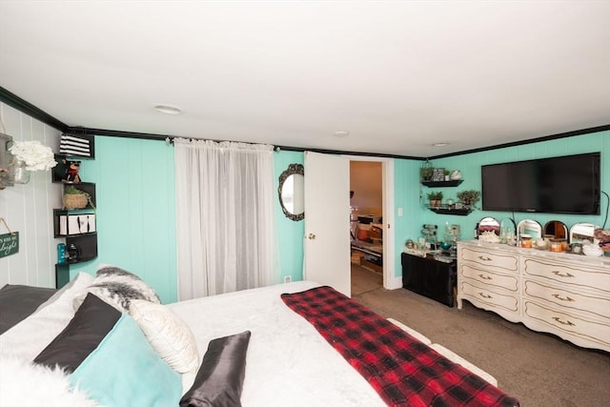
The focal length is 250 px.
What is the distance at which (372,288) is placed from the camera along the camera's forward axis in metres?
4.26

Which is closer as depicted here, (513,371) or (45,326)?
(45,326)

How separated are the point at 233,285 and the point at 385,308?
2.06 meters

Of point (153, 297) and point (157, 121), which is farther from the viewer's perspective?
point (157, 121)

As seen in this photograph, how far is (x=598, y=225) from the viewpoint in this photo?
2.63 meters

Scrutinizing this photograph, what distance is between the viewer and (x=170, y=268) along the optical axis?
2803 mm

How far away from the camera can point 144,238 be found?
270cm

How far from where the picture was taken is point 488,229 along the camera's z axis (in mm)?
3580

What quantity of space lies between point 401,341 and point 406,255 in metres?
2.87

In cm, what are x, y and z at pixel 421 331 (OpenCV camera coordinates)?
(131, 144, 286)

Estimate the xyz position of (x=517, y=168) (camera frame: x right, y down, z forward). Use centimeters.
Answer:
(267, -44, 320)

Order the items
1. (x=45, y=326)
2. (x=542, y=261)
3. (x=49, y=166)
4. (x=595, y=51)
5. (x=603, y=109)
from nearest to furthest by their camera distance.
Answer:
1. (x=45, y=326)
2. (x=595, y=51)
3. (x=49, y=166)
4. (x=603, y=109)
5. (x=542, y=261)

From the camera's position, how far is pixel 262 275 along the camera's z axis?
10.3 ft

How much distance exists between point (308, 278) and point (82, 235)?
2.46 m

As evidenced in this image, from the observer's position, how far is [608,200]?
2.53 metres

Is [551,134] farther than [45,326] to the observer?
Yes

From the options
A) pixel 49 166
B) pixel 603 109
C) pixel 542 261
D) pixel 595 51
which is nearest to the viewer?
pixel 595 51

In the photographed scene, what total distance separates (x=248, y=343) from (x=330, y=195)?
2.36 metres

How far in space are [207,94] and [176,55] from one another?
0.46 metres

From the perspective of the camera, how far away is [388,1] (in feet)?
2.89

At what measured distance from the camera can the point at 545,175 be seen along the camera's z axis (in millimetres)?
2932

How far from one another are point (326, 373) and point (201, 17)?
66.2 inches

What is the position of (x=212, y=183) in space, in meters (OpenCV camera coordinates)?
(-1.06, -0.23, 2.91)
